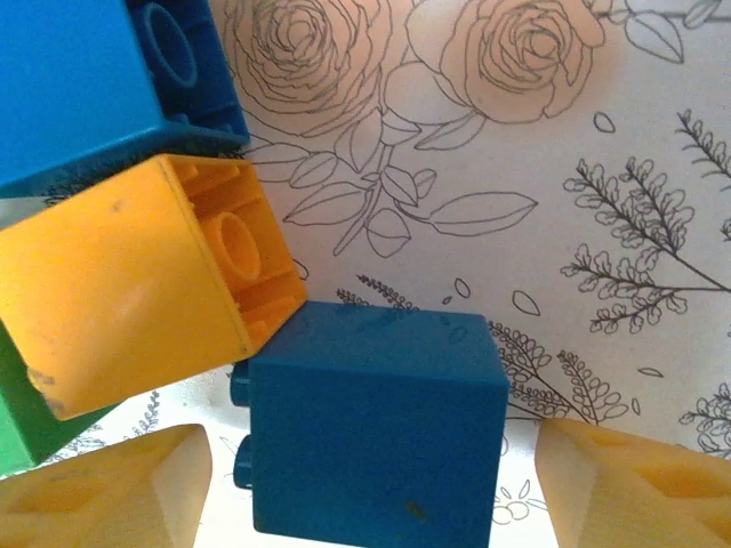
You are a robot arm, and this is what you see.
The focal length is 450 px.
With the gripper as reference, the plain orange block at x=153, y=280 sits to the left.
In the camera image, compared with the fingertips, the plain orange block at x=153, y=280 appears higher.
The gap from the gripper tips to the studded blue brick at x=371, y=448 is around 0.028 metres.
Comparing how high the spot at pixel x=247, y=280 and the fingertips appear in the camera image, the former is higher.
